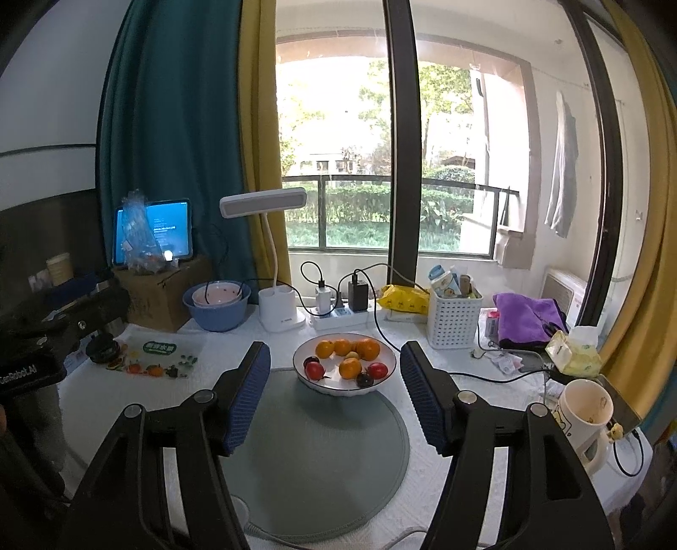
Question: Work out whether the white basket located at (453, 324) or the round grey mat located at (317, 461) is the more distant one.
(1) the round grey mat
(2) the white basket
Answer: (2)

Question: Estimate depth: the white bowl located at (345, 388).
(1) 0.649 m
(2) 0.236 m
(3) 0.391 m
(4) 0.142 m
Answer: (3)

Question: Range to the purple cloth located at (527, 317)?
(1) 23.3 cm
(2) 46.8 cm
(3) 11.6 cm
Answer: (2)

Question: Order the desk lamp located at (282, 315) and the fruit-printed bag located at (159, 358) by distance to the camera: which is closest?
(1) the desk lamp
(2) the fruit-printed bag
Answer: (2)

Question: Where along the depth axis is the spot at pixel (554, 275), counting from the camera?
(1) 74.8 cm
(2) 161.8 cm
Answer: (2)

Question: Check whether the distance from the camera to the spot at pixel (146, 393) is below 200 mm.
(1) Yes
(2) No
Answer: (2)

